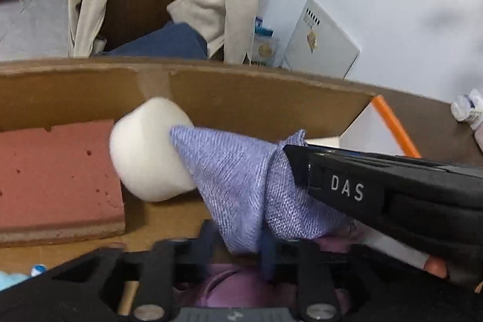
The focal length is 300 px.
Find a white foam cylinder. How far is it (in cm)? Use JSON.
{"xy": [149, 166], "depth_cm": 15.4}
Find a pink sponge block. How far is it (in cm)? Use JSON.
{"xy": [41, 185], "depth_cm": 13.8}
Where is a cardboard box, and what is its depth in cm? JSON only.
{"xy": [262, 103], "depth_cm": 20.9}
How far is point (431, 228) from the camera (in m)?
0.061
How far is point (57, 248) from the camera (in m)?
0.145
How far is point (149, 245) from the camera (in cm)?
16.7
